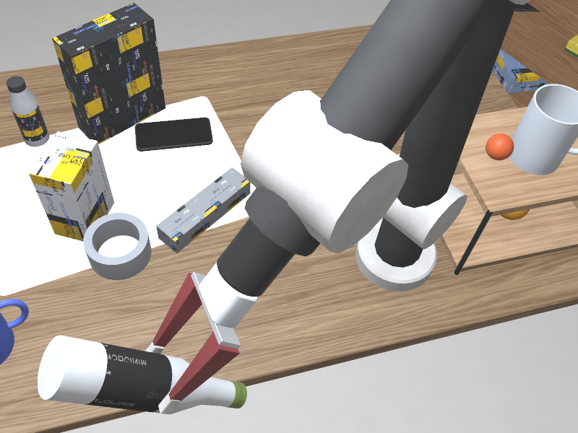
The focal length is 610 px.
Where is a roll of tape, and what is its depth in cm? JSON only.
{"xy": [113, 229], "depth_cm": 104.9}
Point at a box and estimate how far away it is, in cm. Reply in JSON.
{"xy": [72, 184], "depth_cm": 92.8}
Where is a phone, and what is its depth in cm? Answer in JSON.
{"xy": [173, 134], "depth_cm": 120.5}
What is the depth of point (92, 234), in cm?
100.8
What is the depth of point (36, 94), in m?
1.257
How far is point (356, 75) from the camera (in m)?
0.531
